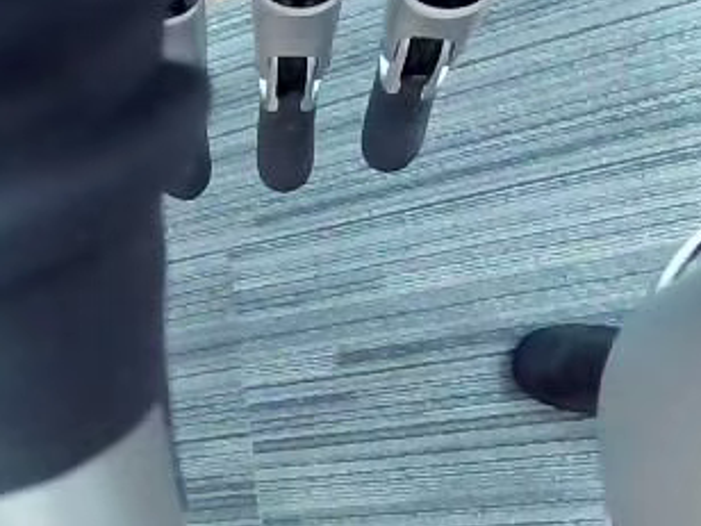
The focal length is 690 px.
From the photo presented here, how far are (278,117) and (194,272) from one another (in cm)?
50.1

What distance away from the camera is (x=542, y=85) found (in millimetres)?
642

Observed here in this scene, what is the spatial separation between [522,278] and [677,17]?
0.23 m

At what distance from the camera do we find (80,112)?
45 mm

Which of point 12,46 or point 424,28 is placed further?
point 424,28

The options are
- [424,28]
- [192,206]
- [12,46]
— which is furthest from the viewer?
[192,206]

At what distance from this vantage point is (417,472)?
591mm

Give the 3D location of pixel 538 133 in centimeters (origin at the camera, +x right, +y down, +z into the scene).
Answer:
(14.8, -10.5, 63.4)

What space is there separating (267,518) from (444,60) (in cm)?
52.8

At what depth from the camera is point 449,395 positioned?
600mm

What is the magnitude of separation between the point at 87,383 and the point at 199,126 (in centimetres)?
2.5

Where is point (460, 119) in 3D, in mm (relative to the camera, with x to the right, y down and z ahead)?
(89, -122, 649)

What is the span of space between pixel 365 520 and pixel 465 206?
281mm

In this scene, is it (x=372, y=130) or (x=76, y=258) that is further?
(x=372, y=130)

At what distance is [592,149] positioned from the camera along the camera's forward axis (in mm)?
624

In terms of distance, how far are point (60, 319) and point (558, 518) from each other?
58.5 cm

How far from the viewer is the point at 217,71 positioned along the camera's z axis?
2.317 ft

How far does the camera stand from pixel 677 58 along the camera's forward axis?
2.060ft

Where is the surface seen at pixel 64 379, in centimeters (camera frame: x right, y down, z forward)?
(-2.1, 0.8, 4.7)

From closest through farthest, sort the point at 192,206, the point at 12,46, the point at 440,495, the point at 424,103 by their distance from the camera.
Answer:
1. the point at 12,46
2. the point at 424,103
3. the point at 440,495
4. the point at 192,206

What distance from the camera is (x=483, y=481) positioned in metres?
0.58

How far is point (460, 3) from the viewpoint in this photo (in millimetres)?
137

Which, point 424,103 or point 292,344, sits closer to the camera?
point 424,103
